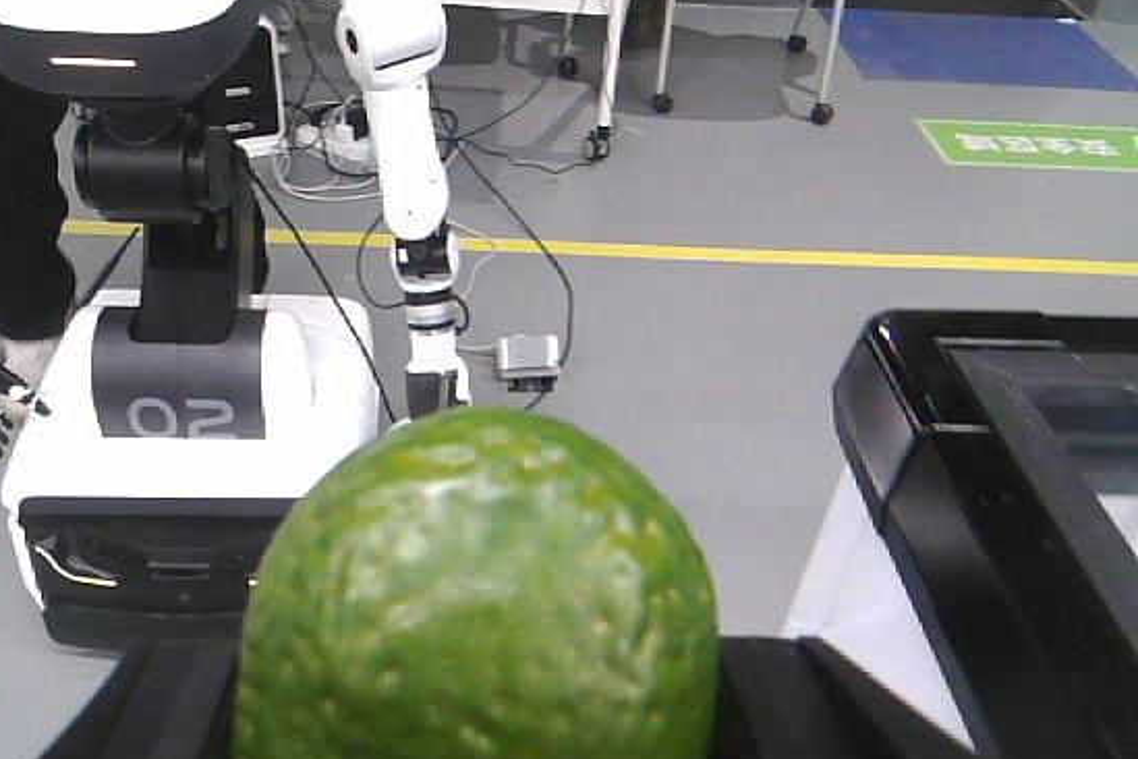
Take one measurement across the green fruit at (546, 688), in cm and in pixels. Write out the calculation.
True span ~ 4.9 cm
Edge pixels: (237, 688), (716, 688)
Span in pixels = 716 - 237 = 479 px
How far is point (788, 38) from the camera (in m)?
3.357
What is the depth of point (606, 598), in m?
0.097
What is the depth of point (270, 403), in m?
1.304
